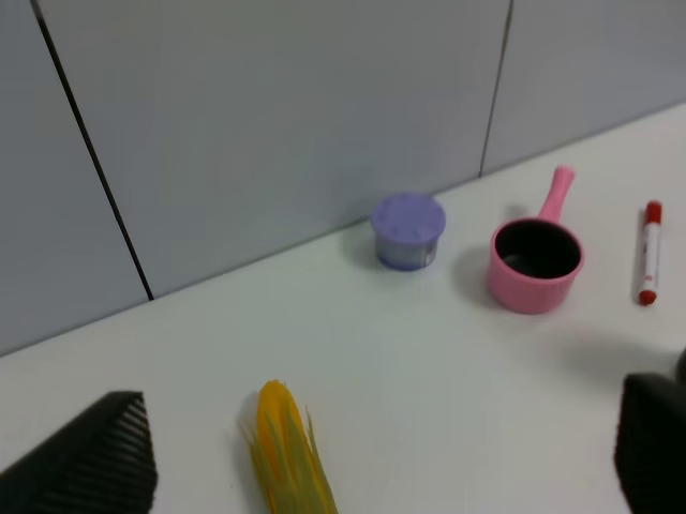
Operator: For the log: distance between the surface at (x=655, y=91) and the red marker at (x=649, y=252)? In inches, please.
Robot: 11
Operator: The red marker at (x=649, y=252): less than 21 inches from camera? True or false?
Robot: False
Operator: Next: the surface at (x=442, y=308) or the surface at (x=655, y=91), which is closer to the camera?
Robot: surface at (x=442, y=308)
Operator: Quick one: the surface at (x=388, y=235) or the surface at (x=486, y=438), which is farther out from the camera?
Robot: surface at (x=388, y=235)
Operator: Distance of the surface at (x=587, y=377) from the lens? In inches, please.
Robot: 23
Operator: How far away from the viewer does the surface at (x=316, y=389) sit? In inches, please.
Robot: 22
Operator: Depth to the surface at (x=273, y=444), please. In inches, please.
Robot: 20
